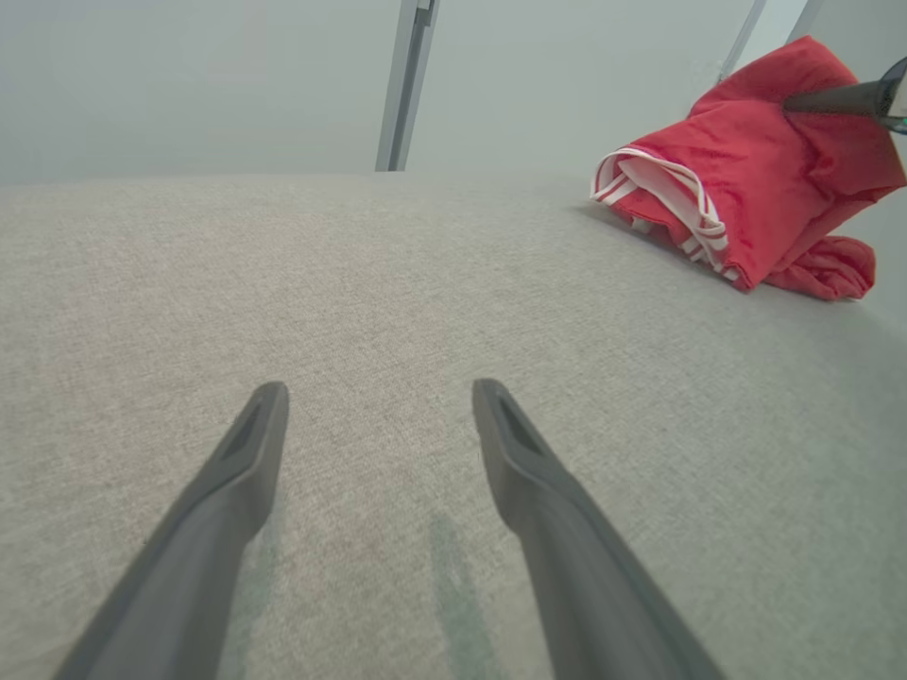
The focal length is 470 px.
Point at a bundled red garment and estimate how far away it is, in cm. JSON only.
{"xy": [747, 180], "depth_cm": 33.6}
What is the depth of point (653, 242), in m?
0.364
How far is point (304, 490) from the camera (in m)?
0.127
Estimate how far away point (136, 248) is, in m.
0.208
